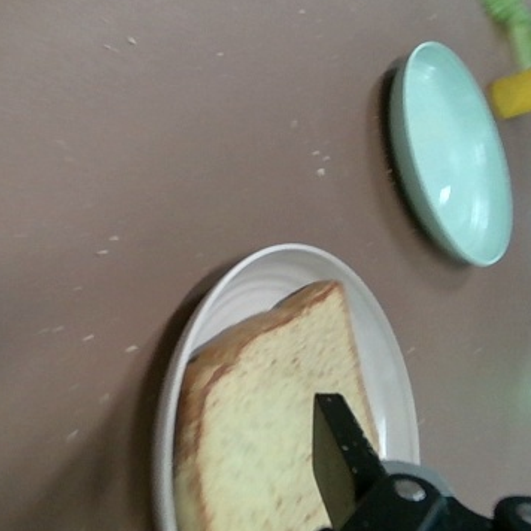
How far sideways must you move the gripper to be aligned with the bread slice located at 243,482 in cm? 3.9 centimetres right to line up with the bread slice located at 243,482.
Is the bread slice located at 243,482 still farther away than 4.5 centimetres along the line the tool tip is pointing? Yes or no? Yes
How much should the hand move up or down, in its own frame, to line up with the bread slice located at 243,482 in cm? Nudge it 8.1 centimetres down.
